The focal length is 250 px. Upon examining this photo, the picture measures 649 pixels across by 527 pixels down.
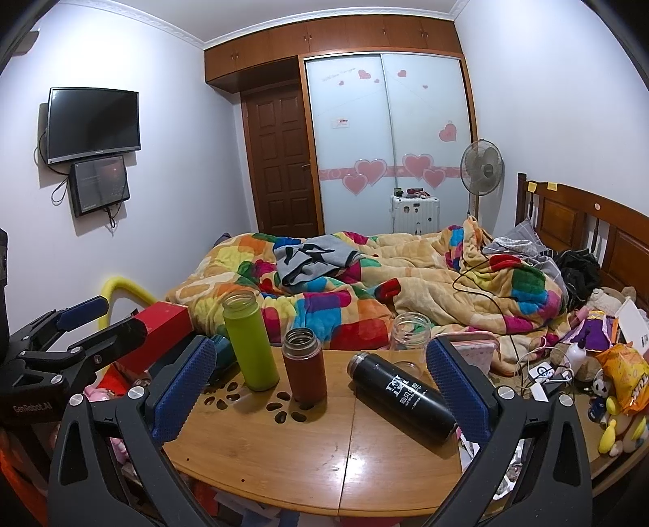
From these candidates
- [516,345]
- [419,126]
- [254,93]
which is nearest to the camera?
[516,345]

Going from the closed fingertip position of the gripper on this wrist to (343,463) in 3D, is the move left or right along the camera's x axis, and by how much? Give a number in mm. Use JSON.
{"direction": "right", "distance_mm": 34}

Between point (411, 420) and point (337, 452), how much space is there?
0.114 metres

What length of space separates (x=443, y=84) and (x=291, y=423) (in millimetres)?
2628

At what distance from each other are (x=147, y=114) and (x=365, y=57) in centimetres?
192.0

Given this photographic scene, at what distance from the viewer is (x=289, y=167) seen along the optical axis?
278.0 cm

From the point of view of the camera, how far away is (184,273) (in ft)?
6.017

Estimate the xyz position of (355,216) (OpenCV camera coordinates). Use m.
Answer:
(0.353, -0.498, 2.318)

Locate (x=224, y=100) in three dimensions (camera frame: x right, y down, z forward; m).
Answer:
(-1.095, -1.980, 2.314)

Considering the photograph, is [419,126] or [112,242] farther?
[419,126]

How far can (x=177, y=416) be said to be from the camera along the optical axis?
0.232 feet

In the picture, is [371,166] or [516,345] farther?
[371,166]

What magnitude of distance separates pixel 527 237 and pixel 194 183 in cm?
257.8

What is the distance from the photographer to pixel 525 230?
3.719 ft

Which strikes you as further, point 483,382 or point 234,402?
point 234,402

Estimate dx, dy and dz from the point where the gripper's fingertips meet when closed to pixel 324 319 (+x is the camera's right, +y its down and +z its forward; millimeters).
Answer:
(16, 106, 567)

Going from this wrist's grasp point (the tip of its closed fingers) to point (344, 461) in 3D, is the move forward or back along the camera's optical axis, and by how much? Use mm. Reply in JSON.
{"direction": "forward", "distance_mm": 139}

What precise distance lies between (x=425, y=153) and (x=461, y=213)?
0.661m

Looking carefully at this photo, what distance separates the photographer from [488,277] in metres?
0.726

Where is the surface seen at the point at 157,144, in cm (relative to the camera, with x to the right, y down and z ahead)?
(-121.1, -94.0, 143.4)

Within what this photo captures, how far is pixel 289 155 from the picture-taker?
272.0 centimetres

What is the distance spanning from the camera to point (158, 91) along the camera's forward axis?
4.248 ft

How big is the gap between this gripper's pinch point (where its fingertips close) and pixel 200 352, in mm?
62

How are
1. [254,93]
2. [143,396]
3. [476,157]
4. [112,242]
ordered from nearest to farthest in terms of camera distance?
[143,396] < [112,242] < [476,157] < [254,93]

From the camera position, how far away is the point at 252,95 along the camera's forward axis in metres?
2.470

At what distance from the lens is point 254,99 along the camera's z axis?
8.169 ft

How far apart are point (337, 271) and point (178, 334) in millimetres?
609
